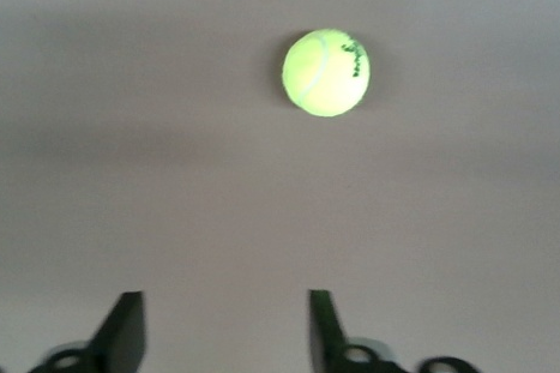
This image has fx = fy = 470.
[request] Can you estimate how wide the tennis ball actually is?
1: 42 mm
2: 67 mm
[reply] 2
